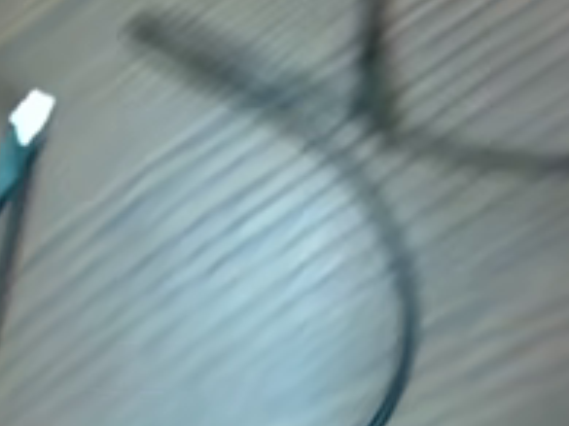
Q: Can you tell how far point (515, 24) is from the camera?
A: Around 398 millimeters
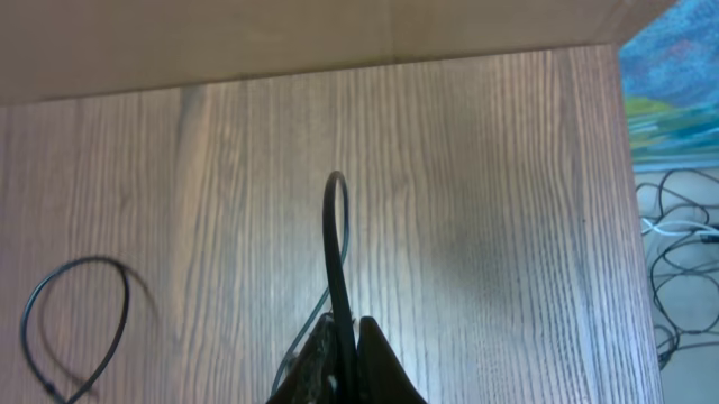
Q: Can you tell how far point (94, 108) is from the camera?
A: Around 395 millimeters
